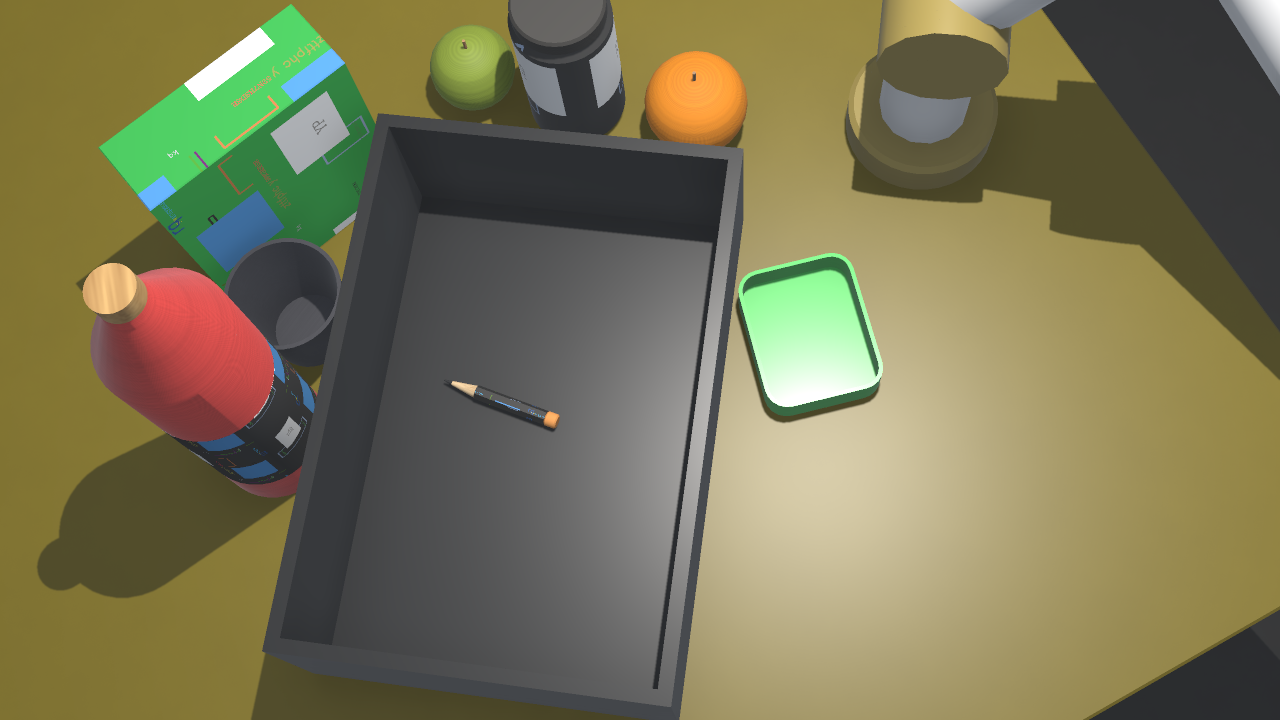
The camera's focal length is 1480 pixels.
From where the picture was taken, the bottle at (201, 373) is about 86.6 cm away.
The estimated depth of the tray at (809, 334) from the camera is 110.0 cm.
From the camera's viewpoint, the closer of the point at (369, 677) and the point at (835, 44) is the point at (369, 677).
The depth of the box at (252, 147) is 99.1 cm.
From the lens, the point at (277, 638) is about 93.6 cm away.
The camera sees the pencil at (508, 404) at a depth of 108.7 cm.
Relative to the camera, the point at (458, 503) sits at a depth of 107.7 cm.
The picture puts the point at (1098, 519) at a depth of 104.6 cm.
